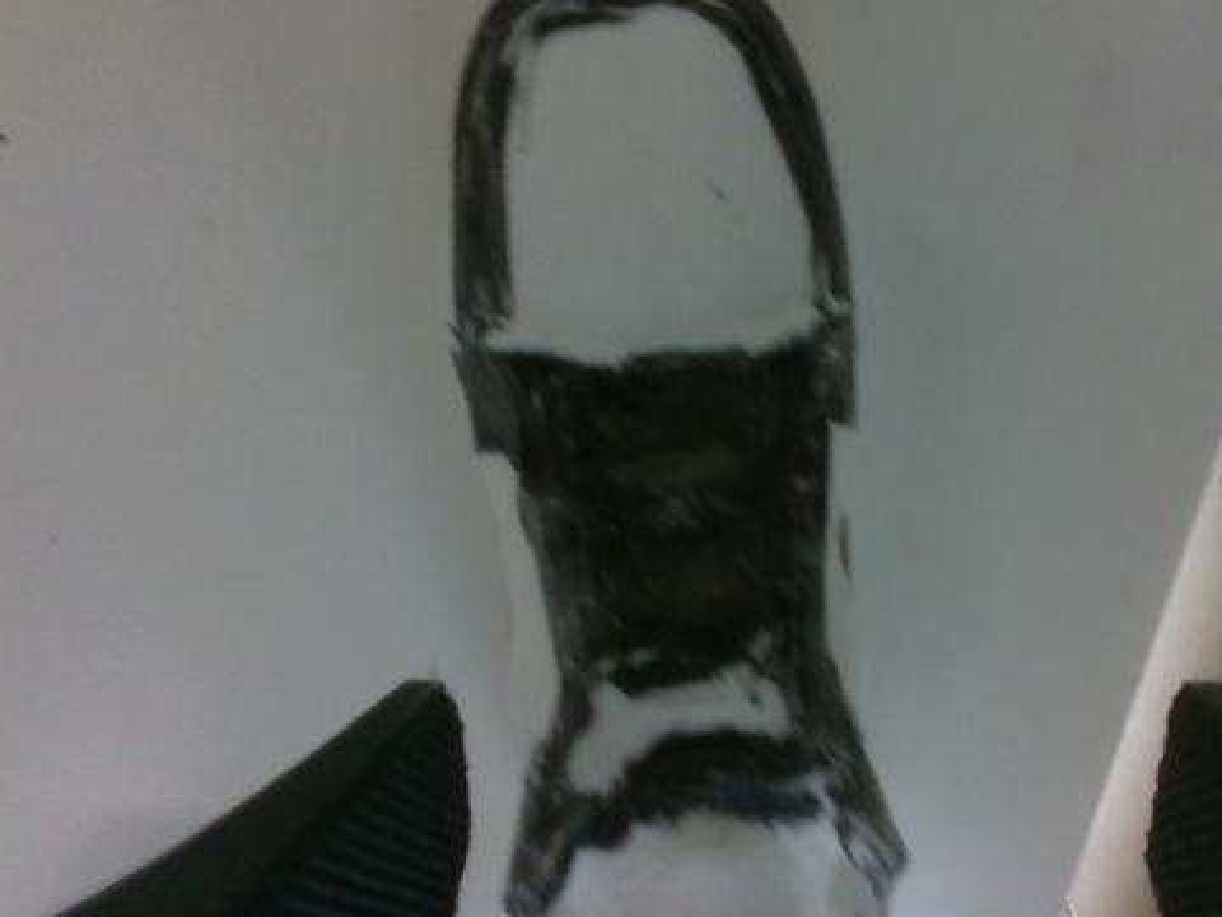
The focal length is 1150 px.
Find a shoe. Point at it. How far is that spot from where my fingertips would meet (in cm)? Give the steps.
Where the fingertips would meet: at (807, 773), depth: about 11.9 cm
Shoe: at (665, 485), depth: about 13.0 cm
Ahead = object depth - fingertip depth = 13.0 - 11.9 = 1.1 cm
Right of the fingertips: about -1.5 cm
Down from the fingertips: about -3.0 cm
Total distance = sqrt(ahead^2 + right^2 + down^2) = sqrt(1.1^2 + (-1.5)^2 + (-3.0)^2) = 3.5 cm
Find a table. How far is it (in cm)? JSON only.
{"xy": [169, 383], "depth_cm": 16.6}
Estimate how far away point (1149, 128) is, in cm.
17.1
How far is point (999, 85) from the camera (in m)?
0.17
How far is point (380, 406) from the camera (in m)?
0.17
